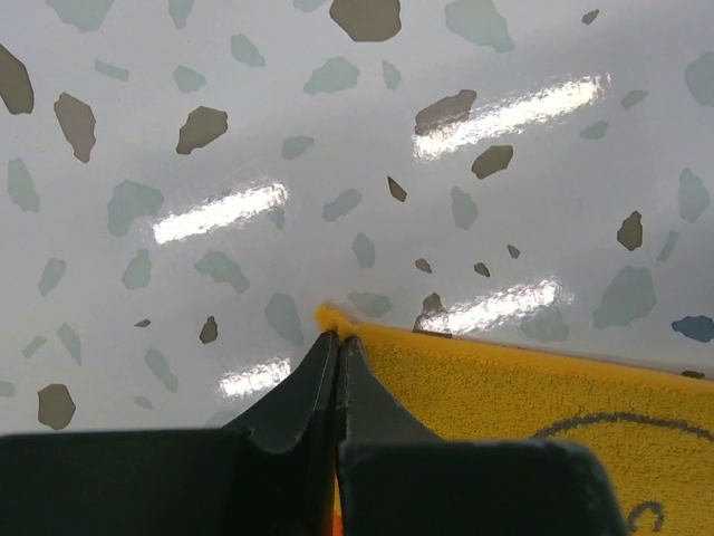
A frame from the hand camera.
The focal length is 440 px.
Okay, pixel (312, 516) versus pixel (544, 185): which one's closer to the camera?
pixel (312, 516)
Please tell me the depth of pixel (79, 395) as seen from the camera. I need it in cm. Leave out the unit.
15.9
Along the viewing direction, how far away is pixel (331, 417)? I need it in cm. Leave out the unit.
8.5
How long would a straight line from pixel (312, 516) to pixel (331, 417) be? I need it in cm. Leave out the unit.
2.3
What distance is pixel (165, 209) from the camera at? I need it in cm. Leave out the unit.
14.3
